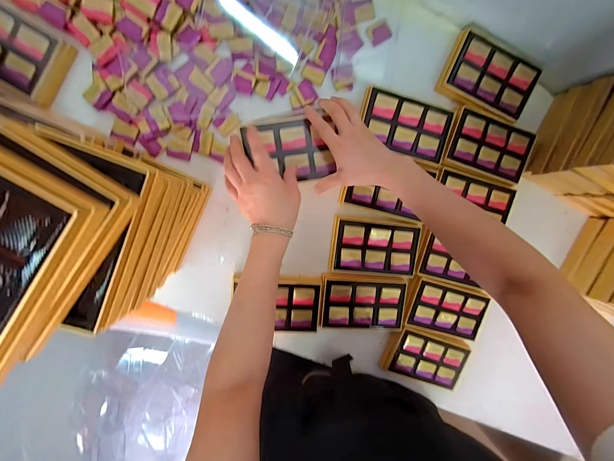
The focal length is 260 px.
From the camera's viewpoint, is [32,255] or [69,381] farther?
[69,381]

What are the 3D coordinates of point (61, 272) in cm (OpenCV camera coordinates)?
(-18.2, 3.1, 19.7)

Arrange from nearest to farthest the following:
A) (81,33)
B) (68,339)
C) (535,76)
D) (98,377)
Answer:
(81,33) → (535,76) → (68,339) → (98,377)

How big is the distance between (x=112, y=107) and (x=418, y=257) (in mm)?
604

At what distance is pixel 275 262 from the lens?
1.134 ft

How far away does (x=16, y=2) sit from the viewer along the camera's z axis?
40.5 cm

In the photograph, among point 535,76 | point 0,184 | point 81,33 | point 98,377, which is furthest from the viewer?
point 98,377

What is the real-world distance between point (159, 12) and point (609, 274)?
0.92m

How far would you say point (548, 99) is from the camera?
1.773ft

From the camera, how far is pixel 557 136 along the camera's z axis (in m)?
0.49

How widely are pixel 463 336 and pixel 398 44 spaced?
594 mm

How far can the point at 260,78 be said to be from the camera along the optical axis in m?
0.45

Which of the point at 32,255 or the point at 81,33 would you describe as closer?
the point at 32,255

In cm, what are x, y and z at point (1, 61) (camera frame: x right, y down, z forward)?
(-45.3, -25.0, 39.3)

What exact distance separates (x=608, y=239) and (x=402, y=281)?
0.43 m

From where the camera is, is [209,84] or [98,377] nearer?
[209,84]

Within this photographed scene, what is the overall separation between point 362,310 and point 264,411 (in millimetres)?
285

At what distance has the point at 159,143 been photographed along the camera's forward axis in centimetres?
45.7

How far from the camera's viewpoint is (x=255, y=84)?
1.495 ft

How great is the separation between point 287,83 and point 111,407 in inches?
36.37

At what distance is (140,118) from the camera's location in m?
0.44

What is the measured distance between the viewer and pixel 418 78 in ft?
1.62

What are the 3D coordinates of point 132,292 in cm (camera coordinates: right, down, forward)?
(-20.0, 7.1, 30.3)
